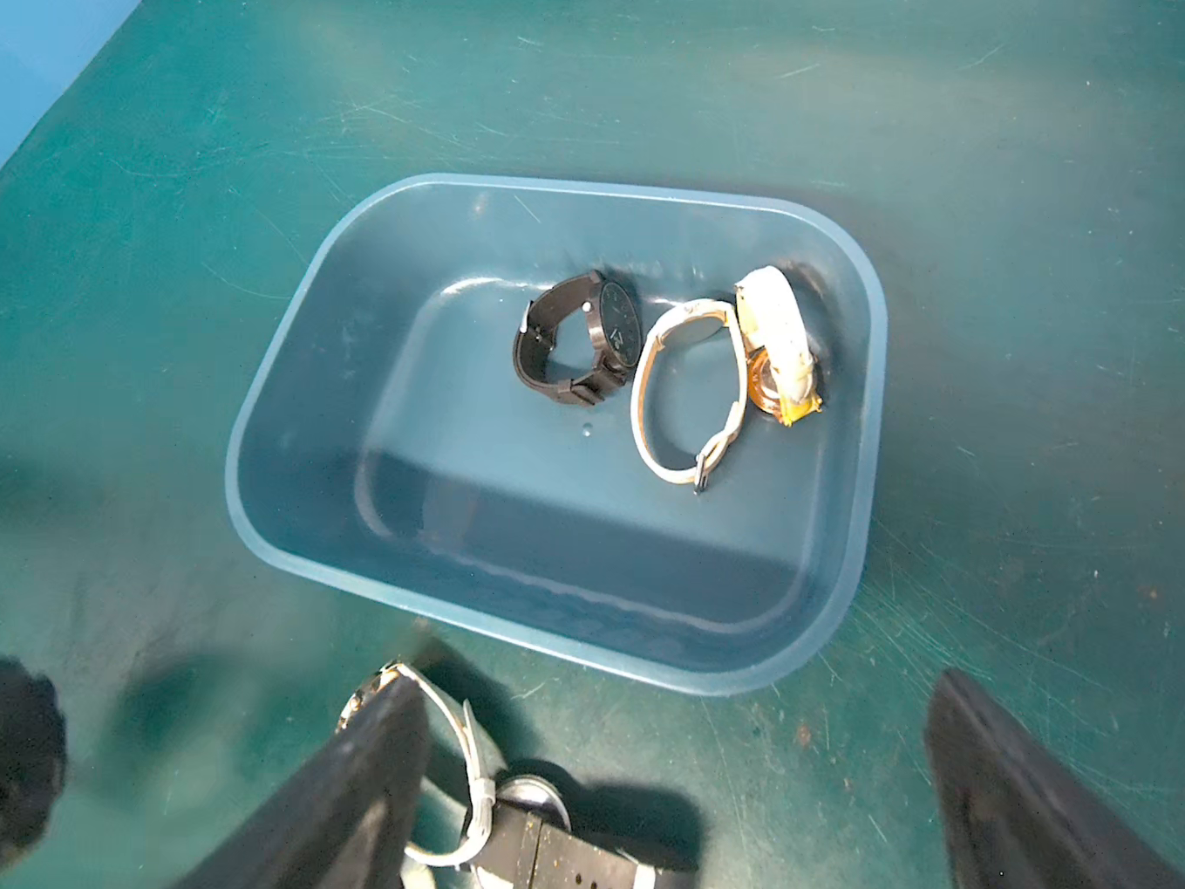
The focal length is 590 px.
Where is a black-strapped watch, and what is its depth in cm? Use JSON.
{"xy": [595, 295], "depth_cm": 25.7}
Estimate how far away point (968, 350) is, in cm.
26.2
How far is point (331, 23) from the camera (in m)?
0.439
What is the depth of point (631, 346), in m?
0.270
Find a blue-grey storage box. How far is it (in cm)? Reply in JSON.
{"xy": [426, 488], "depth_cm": 28.1}
